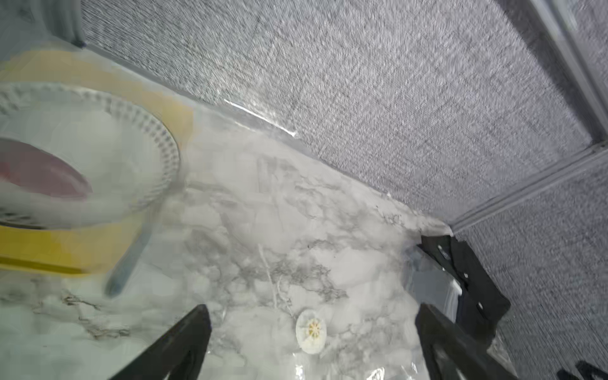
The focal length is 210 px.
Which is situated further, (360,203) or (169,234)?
(360,203)

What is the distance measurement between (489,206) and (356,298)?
68.2 cm

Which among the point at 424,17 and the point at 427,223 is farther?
the point at 427,223

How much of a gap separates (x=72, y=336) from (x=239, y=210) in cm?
21.5

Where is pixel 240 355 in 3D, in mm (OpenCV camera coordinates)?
(-86, 185, 259)

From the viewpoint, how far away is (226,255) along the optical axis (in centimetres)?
30.9

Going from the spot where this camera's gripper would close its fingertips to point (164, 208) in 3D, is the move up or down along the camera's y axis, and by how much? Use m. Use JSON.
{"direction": "up", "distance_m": 0.031}

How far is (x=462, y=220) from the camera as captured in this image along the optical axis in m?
0.831

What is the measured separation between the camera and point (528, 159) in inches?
25.08

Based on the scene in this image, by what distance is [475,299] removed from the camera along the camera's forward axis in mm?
507

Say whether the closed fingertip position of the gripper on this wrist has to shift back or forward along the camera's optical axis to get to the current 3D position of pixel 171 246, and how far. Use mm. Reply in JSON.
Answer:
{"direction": "forward", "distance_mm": 181}

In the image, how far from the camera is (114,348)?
207 millimetres

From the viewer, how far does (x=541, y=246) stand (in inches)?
25.07

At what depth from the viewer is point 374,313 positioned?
1.335ft

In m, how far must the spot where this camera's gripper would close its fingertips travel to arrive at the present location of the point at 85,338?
0.251

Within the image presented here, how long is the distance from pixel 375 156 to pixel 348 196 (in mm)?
154

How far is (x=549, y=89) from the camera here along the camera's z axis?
47.7 centimetres

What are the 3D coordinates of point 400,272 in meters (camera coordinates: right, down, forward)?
(0.217, 0.179, 0.513)

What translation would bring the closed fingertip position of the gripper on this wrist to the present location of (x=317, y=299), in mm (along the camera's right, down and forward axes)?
(12, 116, 262)

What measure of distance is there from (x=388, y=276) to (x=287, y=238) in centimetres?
26.0

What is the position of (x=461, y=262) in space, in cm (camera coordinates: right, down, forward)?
(40.7, 17.4, 57.2)

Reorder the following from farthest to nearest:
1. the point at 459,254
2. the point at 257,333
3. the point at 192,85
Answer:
1. the point at 459,254
2. the point at 192,85
3. the point at 257,333

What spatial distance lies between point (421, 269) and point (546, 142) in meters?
0.490

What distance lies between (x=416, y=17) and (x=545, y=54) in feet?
0.928

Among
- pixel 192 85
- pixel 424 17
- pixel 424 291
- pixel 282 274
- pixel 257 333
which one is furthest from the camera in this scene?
pixel 424 291

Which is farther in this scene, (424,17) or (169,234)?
(424,17)

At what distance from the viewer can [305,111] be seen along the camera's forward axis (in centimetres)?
51.6
